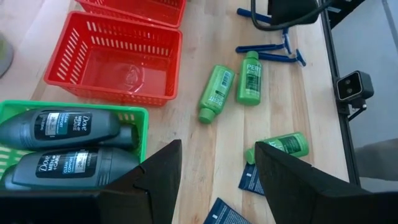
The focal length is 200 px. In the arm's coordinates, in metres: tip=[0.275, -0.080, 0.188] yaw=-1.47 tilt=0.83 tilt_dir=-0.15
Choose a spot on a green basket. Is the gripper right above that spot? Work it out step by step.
Green basket: at (74, 107)
Spot straight below the gripper: (174, 185)
Gap right in the picture ≈ -0.121 m
Gap up in the picture ≈ 0.072 m
Picture right, in the arm's axes = (cos(yaw), sin(yaw)) = (cos(-1.47), sin(-1.47)) = (0.101, -0.995)
Picture up, in the arm's axes = (-sin(yaw), cos(yaw)) = (0.995, 0.101)
Move = gap right × picture right + gap up × picture up = -0.121 × (0.101, -0.995) + 0.072 × (0.995, 0.101) = (0.059, 0.128) m
Target = tip + move = (0.275, -0.080) + (0.059, 0.128) = (0.334, 0.048) m
Length of the move = √(0.059² + 0.128²) = 0.141 m
Lined up (within 0.02 m)? 0.141 ≥ 0.02, so no
